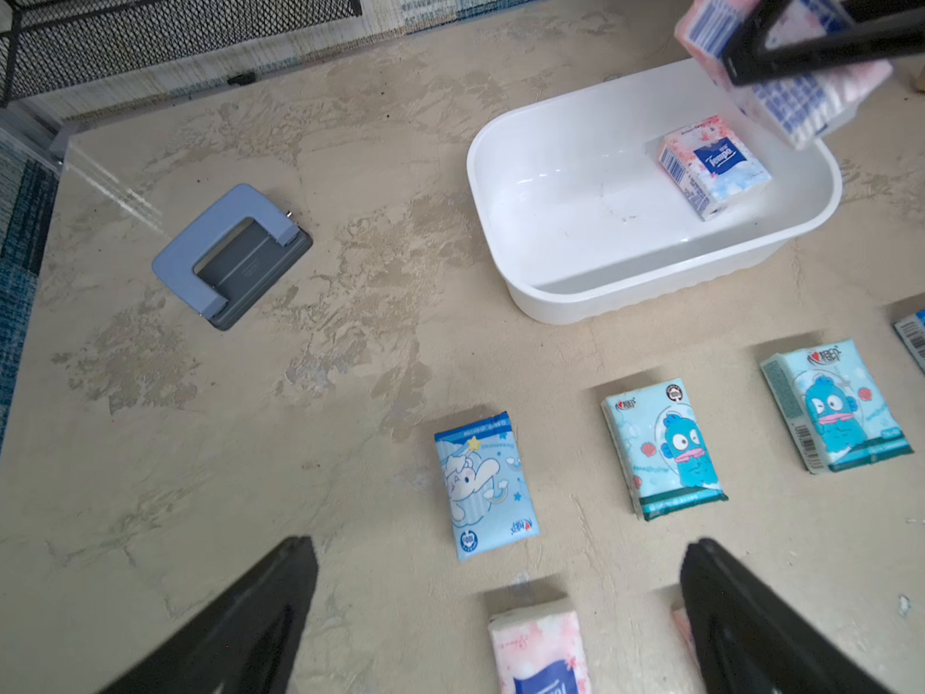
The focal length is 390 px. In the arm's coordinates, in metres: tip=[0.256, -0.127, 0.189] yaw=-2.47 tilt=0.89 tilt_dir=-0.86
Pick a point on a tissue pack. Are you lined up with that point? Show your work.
Tissue pack: pixel (845, 432)
Where the gripper would land if lowered vertically: (516, 536)
Error right in the picture ≈ 0.199 m
Error up in the picture ≈ 0.051 m
Picture right, in the arm's axes = (cos(yaw), sin(yaw)) = (cos(-2.47), sin(-2.47)) = (-0.783, -0.622)
Picture up, in the arm's axes = (-sin(yaw), cos(yaw)) = (0.622, -0.783)
Move = error right × picture right + error up × picture up = 0.199 × (-0.783, -0.622) + 0.051 × (0.622, -0.783) = (-0.124, -0.164) m
Goal = tip + move = (0.256, -0.127) + (-0.124, -0.164) = (0.132, -0.291) m
Distance to move = √((-0.124)² + (-0.164)²) = 0.206 m
Lined up (within 0.02 m)? 0.206 ≥ 0.02, so no
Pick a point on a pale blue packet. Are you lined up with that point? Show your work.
Pale blue packet: pixel (494, 521)
Where the gripper would land if lowered vertically: (516, 536)
Error right in the picture ≈ -0.013 m
Error up in the picture ≈ 0.008 m
Picture right, in the arm's axes = (cos(yaw), sin(yaw)) = (cos(-2.47), sin(-2.47)) = (-0.783, -0.622)
Picture up, in the arm's axes = (-sin(yaw), cos(yaw)) = (0.622, -0.783)
Move = error right × picture right + error up × picture up = -0.013 × (-0.783, -0.622) + 0.008 × (0.622, -0.783) = (0.015, 0.002) m
Goal = tip + move = (0.256, -0.127) + (0.015, 0.002) = (0.271, -0.125) m
Distance to move = √(0.015² + 0.002²) = 0.015 m
Lined up (within 0.02 m)? 0.015 < 0.02, so yes
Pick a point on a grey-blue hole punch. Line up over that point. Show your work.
Grey-blue hole punch: pixel (236, 249)
Where the gripper would land if lowered vertically: (516, 536)
Error right in the picture ≈ -0.231 m
Error up in the picture ≈ 0.206 m
Picture right, in the arm's axes = (cos(yaw), sin(yaw)) = (cos(-2.47), sin(-2.47)) = (-0.783, -0.622)
Picture up, in the arm's axes = (-sin(yaw), cos(yaw)) = (0.622, -0.783)
Move = error right × picture right + error up × picture up = -0.231 × (-0.783, -0.622) + 0.206 × (0.622, -0.783) = (0.309, -0.018) m
Goal = tip + move = (0.256, -0.127) + (0.309, -0.018) = (0.565, -0.145) m
Distance to move = √(0.309² + (-0.018)²) = 0.310 m
Lined up to begin with (within 0.02 m)? 0.310 ≥ 0.02, so no
